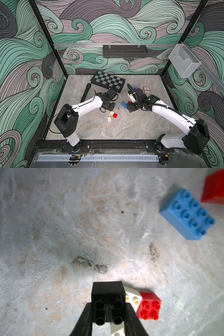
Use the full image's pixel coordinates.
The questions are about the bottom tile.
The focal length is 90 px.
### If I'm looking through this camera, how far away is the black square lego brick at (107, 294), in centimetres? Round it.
Depth: 8 centimetres.

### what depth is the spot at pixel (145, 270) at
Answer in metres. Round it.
Estimated at 0.16 metres.

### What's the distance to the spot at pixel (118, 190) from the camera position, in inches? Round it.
That's 5 inches.

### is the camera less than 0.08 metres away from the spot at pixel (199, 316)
No.

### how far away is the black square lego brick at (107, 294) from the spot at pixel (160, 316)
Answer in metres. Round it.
0.14 metres or so.

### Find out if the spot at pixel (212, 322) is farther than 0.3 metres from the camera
No.

